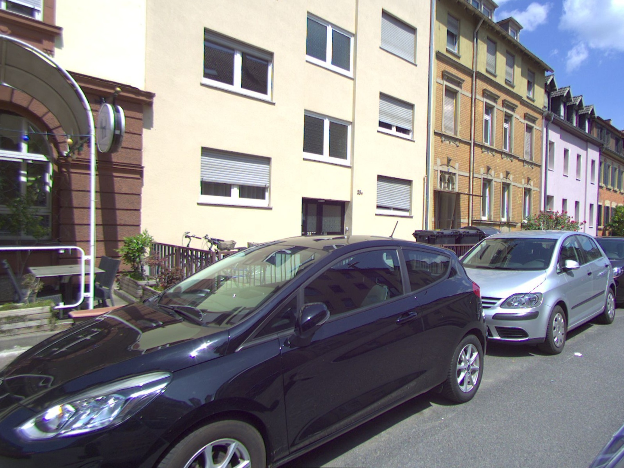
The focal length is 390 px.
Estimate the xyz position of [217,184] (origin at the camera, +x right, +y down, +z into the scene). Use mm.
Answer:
(-2407, -1220, 9913)

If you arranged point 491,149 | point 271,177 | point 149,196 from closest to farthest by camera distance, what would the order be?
point 149,196 < point 271,177 < point 491,149

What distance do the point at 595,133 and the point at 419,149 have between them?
19569 millimetres

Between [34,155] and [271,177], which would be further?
[271,177]

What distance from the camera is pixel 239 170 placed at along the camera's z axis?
995 centimetres

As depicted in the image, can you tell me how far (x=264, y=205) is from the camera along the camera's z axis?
10317mm

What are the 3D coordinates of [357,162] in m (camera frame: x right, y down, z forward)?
(1.48, -2.23, 12.38)

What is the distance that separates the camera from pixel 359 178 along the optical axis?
40.9 ft

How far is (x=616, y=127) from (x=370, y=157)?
100 feet

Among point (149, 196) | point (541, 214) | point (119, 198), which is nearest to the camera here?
point (119, 198)

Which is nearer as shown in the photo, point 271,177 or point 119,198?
point 119,198

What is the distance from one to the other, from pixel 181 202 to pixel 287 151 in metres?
3.24

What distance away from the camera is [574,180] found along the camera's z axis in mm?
24739

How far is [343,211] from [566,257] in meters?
7.80

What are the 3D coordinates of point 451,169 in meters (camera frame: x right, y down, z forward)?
(5.75, -2.55, 15.74)

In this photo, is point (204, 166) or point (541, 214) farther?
point (541, 214)

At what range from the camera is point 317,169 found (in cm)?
1150

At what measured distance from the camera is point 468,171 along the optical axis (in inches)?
653

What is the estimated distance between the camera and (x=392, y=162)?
13.4m

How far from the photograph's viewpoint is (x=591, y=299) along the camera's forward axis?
223 inches

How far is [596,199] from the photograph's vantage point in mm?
27521

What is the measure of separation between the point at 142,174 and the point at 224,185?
2.16 meters

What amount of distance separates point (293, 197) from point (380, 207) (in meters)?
3.81
